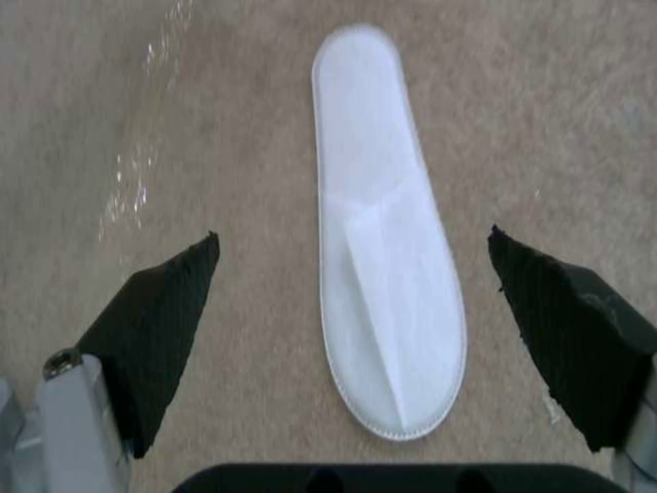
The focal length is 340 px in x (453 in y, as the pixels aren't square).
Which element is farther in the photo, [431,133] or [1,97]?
[1,97]

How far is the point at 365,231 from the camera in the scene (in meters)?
0.277

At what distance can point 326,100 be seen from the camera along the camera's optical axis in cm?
30.9

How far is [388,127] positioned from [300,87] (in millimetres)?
91

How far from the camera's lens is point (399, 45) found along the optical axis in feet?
1.046

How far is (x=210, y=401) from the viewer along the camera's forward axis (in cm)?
26.6

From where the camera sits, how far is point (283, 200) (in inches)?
11.67

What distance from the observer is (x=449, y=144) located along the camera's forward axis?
0.963ft

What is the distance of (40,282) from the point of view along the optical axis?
0.994ft

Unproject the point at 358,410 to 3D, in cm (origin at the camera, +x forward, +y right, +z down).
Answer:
(25.1, 2.1, 9.2)

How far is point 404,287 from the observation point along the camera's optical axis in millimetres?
264

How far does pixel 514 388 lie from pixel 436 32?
0.247 metres

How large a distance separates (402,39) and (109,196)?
30.2cm

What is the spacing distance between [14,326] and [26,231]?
2.64 inches

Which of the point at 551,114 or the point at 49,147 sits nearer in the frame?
the point at 551,114

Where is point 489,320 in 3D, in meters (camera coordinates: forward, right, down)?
(0.260, 0.125, 0.043)

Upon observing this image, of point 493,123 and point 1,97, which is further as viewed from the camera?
point 1,97

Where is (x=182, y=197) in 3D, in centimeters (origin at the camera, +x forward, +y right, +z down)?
(30.7, -13.6, -3.4)

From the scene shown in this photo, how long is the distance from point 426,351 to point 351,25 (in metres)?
0.241

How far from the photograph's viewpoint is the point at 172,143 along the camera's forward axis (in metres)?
0.320

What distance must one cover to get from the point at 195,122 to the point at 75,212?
0.130 metres
